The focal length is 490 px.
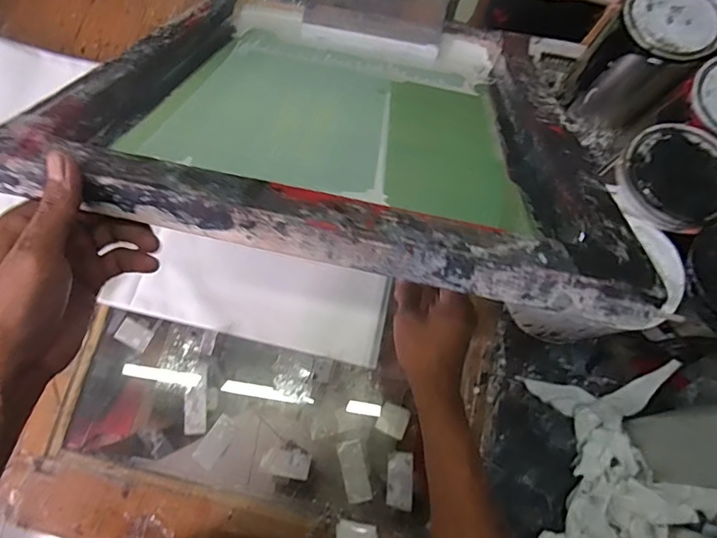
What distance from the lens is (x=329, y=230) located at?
277 mm

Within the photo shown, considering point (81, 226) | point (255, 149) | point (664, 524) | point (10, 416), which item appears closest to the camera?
point (10, 416)

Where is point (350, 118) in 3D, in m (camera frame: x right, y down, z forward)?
(-0.009, -0.139, 0.441)

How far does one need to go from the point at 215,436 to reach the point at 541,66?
645mm

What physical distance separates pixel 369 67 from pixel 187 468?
19.78 inches

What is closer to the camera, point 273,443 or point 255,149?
point 255,149

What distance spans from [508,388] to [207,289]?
1.219 feet

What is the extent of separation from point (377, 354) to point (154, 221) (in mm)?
355

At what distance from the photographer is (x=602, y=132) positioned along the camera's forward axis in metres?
0.67

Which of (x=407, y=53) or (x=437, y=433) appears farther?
(x=407, y=53)

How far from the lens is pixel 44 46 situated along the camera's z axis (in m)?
0.64

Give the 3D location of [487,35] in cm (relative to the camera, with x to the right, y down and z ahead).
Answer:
(16.6, -30.5, 63.8)

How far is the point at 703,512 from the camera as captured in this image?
558mm

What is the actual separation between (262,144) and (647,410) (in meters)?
0.51

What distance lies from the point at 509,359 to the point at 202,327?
14.28 inches

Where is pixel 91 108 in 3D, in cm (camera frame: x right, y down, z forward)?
(-19.8, -11.9, 33.3)

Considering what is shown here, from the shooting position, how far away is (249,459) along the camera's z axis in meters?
0.55

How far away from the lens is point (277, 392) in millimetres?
564

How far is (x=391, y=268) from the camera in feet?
0.95

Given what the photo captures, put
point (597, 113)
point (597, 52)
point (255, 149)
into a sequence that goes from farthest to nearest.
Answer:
point (597, 113)
point (597, 52)
point (255, 149)

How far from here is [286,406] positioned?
1.841 feet

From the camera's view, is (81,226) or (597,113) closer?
(81,226)

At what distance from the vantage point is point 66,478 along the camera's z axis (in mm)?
520
